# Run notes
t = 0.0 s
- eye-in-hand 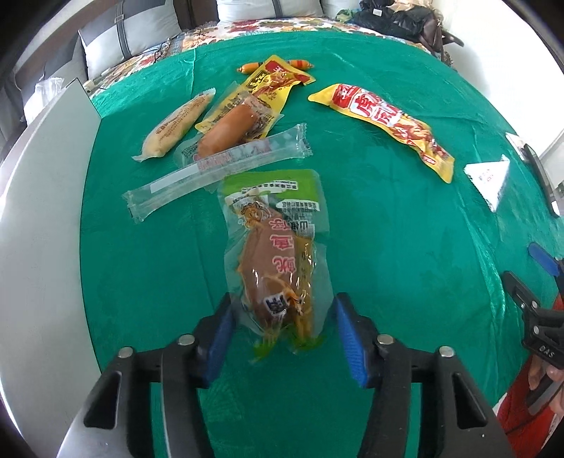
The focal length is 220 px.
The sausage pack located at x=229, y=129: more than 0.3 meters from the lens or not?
no
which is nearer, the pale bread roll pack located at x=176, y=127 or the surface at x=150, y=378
surface at x=150, y=378
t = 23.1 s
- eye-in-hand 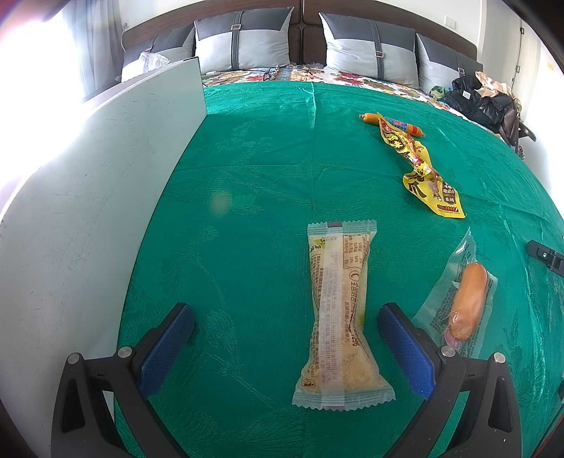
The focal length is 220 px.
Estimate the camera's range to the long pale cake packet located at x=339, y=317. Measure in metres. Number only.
0.088
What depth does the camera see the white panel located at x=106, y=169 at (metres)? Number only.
0.095
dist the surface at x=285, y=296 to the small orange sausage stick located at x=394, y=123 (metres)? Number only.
0.277
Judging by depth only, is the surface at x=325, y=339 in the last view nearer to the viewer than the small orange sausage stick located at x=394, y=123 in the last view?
yes
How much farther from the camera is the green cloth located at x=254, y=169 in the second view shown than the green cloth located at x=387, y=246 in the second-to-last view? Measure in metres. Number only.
0.049
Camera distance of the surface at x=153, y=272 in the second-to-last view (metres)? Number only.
0.131
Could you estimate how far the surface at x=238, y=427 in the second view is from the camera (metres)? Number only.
0.075
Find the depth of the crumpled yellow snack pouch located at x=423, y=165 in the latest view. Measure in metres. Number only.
0.170
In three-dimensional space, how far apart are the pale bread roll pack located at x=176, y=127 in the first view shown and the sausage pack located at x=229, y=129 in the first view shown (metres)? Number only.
0.063
